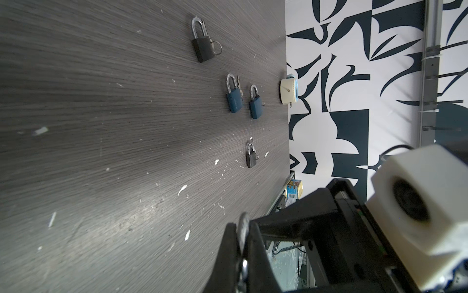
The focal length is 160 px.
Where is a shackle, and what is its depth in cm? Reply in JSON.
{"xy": [243, 224], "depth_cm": 8.7}
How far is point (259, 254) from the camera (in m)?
0.069
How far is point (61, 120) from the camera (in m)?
0.117
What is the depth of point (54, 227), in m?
0.114
